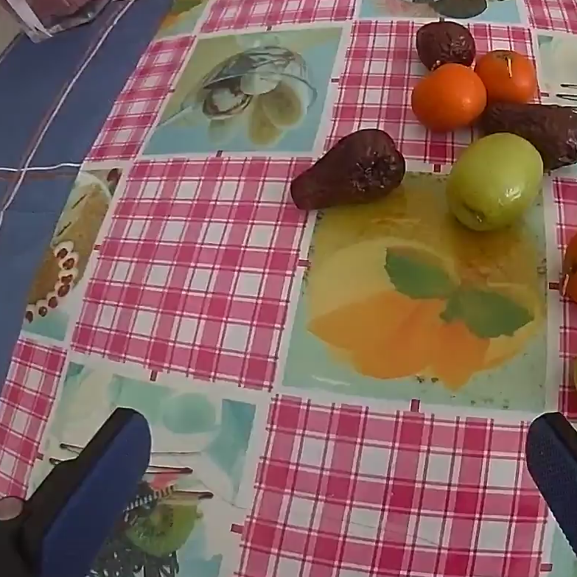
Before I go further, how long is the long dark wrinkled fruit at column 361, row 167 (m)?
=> approx. 0.055 metres
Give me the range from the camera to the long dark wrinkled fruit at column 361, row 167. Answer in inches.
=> approx. 7.8 inches
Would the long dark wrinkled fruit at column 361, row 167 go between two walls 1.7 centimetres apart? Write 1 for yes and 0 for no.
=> 0
